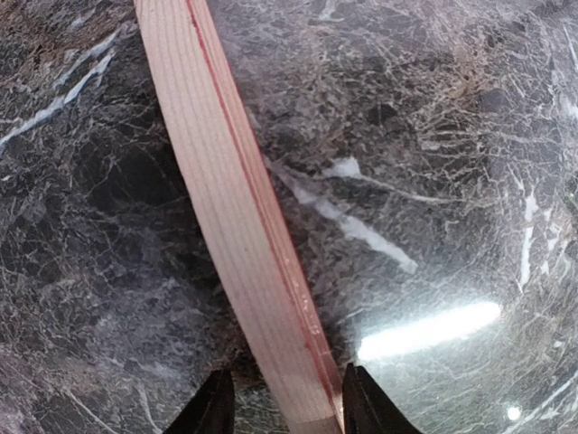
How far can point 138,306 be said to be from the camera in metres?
0.10

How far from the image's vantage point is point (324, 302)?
3.89 inches

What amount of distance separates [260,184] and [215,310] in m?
0.04

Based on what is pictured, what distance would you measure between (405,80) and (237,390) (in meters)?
0.12

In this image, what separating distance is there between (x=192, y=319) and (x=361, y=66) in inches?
4.01

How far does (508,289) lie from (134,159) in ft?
0.48

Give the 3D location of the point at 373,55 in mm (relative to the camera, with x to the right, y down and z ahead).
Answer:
(31, -54, 90)

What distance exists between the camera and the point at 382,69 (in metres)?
0.09

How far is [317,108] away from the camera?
0.09m

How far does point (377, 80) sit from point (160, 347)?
0.394 ft

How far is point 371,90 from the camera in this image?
92 mm

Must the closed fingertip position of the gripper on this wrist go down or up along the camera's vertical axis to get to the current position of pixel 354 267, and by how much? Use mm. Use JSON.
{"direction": "up", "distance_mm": 38}

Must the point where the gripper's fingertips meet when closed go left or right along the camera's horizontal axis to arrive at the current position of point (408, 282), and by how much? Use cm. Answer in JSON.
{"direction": "right", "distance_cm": 4.1}

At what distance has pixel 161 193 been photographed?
0.314 ft

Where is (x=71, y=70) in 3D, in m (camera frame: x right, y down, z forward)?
(-0.080, -0.056, 0.091)

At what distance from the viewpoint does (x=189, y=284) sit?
99mm

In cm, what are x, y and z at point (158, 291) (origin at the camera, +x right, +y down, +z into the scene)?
(-4.2, 2.5, 9.9)

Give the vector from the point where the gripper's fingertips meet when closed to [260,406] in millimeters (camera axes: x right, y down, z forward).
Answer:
(-10, 18, 12)

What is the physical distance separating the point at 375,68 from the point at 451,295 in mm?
83

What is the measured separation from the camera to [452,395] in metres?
0.10

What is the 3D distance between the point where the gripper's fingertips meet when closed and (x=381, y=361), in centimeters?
3.6

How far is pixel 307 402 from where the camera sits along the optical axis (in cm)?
8.9
